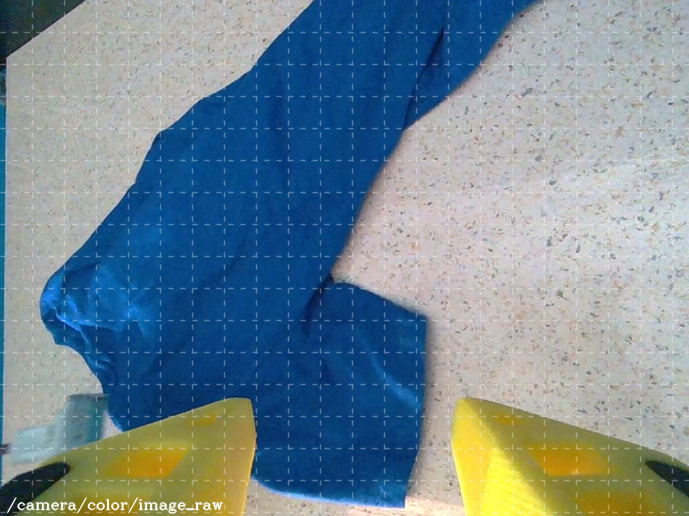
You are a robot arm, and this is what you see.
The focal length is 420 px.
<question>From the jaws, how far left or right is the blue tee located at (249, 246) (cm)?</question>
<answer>left: 8.7</answer>
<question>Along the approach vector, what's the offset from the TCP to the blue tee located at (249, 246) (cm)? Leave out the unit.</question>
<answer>26.5</answer>
